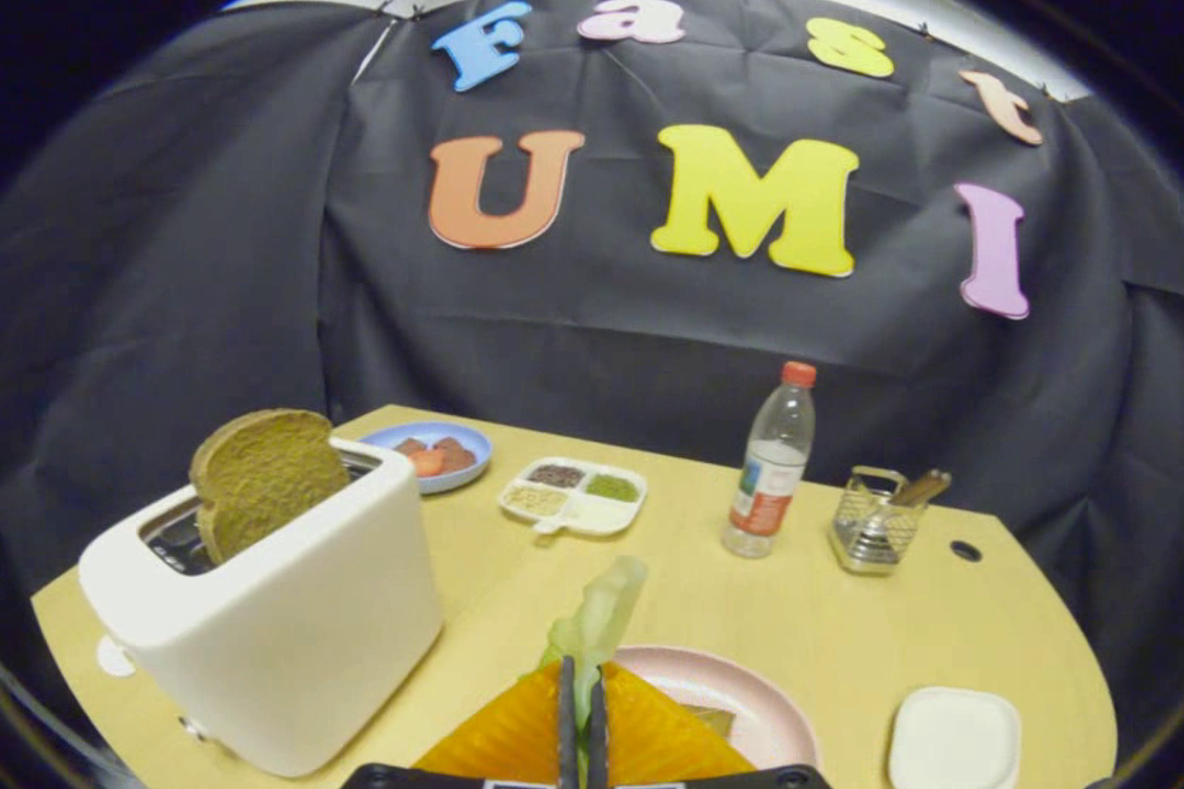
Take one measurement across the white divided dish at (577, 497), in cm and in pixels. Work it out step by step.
True size ≈ 17.4 cm
Edge pixels: (499, 494), (643, 499)
Size in the image = √((643 - 499)² + (499 - 494)²) = 144 px
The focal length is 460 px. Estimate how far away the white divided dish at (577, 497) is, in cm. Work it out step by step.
Distance from the camera = focal length · true size / size in the image = 460 · 17.4 / 144 = 55.6 cm
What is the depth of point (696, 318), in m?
0.74
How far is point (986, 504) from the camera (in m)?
0.72
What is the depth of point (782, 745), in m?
0.22
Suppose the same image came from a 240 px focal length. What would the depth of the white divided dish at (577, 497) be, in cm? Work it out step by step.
Distance from the camera = focal length · true size / size in the image = 240 · 17.4 / 144 = 29.0 cm
